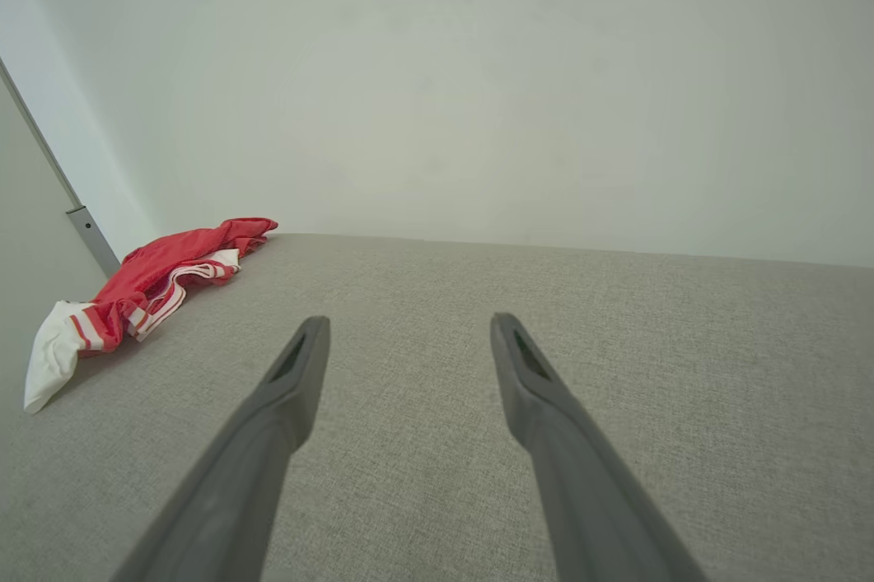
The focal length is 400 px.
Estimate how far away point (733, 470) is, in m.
0.16
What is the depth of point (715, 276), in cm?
28.2
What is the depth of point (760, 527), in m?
0.14
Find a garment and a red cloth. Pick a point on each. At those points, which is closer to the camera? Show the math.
Garment: at (195, 255), depth ~ 46.7 cm
Red cloth: at (133, 286), depth ~ 42.1 cm
Compare the depths: 42.1 < 46.7
Closer: red cloth
